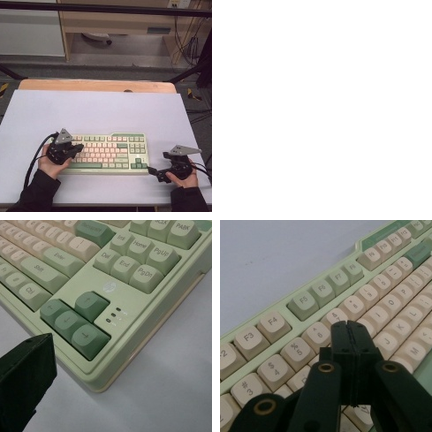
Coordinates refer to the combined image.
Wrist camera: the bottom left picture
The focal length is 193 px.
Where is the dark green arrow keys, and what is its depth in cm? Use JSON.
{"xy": [71, 323], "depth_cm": 12.0}
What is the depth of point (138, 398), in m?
0.12
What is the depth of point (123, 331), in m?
0.12
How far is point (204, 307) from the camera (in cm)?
14.3
